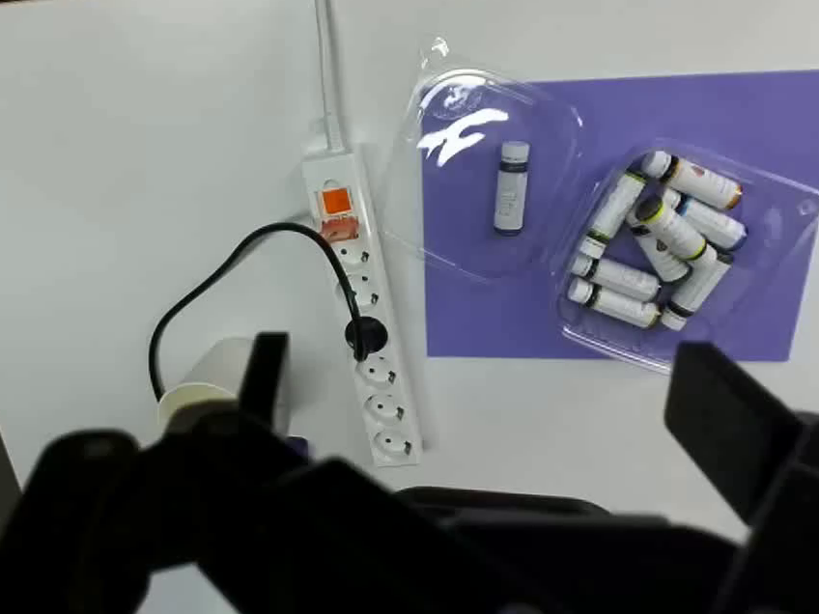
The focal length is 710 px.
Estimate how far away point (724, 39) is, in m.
0.542
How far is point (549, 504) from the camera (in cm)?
75.6
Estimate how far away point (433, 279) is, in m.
0.665
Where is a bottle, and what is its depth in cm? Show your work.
Location: (688, 178)
Opposite edges: (643, 156), (739, 200)
Apparent span = sqrt((739 - 643)^2 + (200 - 156)^2) = 106 px
Actual span ≈ 8.7 cm
Distance from the camera = focal length * actual span / apparent span = 710 * 8.7 / 106 = 58.3 cm
